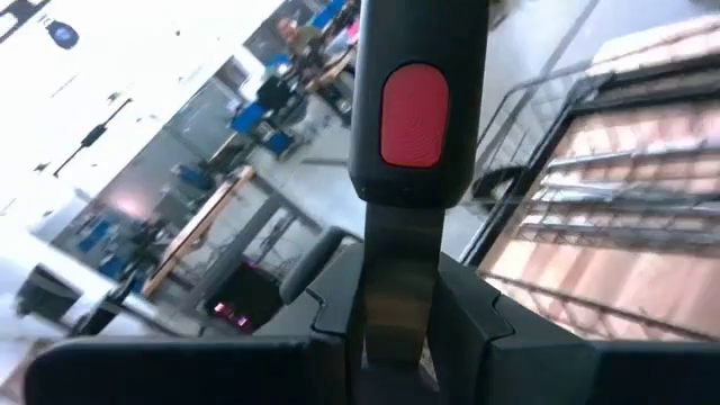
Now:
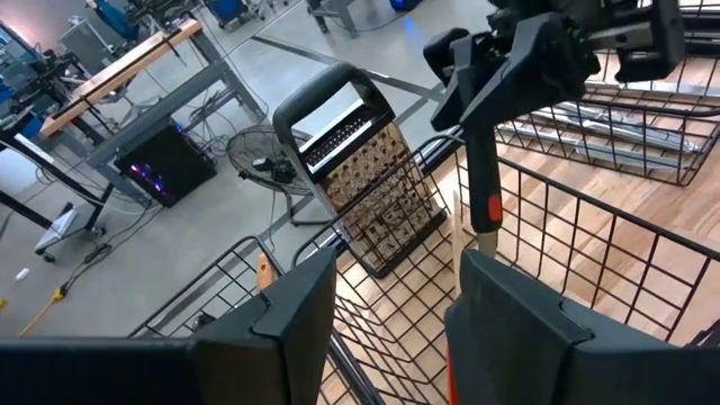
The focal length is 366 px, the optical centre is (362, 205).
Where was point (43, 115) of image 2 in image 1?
[143, 278]
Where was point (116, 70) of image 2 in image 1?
[195, 224]
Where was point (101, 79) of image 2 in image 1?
[185, 234]
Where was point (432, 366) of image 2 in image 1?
out of view
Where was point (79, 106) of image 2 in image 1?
[169, 263]
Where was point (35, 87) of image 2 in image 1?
[136, 255]
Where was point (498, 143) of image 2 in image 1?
[524, 241]
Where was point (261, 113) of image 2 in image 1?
[320, 227]
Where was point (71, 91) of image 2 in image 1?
[163, 252]
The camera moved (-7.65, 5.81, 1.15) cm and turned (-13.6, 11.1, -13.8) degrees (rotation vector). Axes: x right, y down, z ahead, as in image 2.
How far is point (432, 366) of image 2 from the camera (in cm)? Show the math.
Same point in image 1: out of view, so can't triangulate
Estimated depth ≈ 37.1 cm
